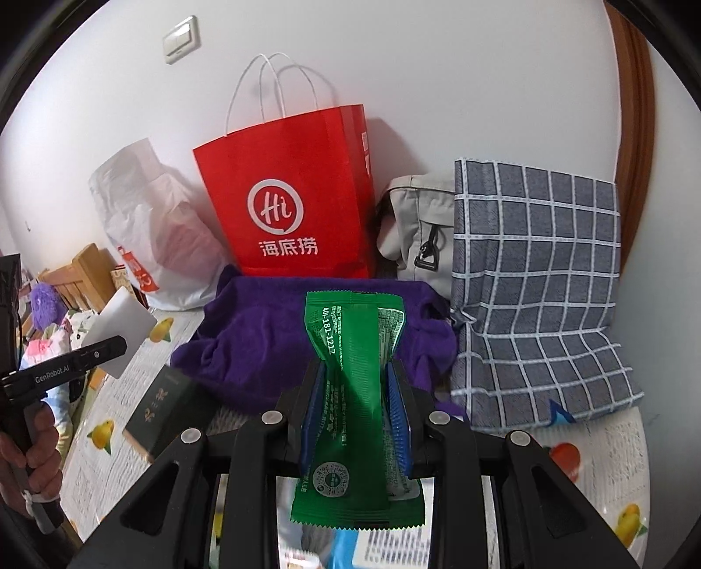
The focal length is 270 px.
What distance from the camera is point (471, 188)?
248mm

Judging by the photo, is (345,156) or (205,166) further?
(205,166)

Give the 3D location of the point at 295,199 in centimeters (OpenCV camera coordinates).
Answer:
(-8.0, -12.8, 32.9)

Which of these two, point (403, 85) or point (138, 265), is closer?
point (403, 85)

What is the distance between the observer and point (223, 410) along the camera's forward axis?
29.4 centimetres

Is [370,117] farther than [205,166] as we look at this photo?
Yes

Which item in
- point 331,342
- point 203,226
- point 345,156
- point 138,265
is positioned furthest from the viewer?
point 203,226

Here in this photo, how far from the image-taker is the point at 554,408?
0.692ft

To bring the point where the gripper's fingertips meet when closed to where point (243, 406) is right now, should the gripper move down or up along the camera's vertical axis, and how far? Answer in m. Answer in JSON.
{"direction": "down", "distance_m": 0.089}

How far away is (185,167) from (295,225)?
332 millimetres

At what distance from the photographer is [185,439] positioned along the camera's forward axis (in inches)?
2.41

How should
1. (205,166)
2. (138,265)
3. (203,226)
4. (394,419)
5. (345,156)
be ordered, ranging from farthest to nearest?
(203,226)
(138,265)
(205,166)
(345,156)
(394,419)

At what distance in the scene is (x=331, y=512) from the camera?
7.4cm

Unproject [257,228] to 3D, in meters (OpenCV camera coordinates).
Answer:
(-0.145, -0.102, 0.371)

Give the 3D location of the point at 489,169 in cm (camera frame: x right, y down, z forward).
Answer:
(14.3, -13.7, 24.0)

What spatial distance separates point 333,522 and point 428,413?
53 millimetres

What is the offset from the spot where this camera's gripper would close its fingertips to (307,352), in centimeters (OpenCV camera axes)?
(-6.5, 3.5, 21.7)

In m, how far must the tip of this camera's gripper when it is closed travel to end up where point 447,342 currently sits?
0.188

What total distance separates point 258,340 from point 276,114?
36.4 centimetres

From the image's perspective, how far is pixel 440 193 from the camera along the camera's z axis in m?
0.304

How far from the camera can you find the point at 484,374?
261mm

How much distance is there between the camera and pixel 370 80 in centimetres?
30.6

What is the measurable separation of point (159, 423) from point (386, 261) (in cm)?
39.3

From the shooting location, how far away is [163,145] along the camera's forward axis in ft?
1.299

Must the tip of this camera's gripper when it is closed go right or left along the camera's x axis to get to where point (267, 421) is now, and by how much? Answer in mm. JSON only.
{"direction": "left", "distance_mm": 28}

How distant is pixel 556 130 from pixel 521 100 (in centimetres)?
7.9

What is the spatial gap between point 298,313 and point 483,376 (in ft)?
0.894
